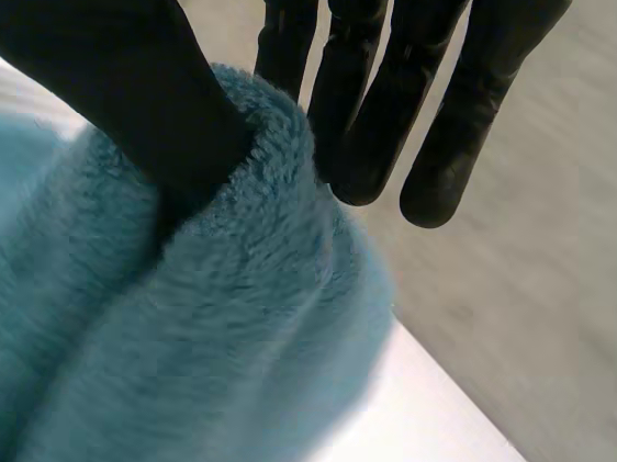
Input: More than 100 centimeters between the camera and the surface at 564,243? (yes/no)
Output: no
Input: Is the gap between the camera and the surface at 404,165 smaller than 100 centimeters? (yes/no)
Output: yes
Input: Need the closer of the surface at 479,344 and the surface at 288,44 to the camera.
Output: the surface at 288,44
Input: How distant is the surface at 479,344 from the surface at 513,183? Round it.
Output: 21 centimeters
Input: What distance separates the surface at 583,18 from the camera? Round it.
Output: 51 centimeters
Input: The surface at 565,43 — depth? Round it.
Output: 52 centimeters
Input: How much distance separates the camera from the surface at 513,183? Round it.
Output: 55 centimeters
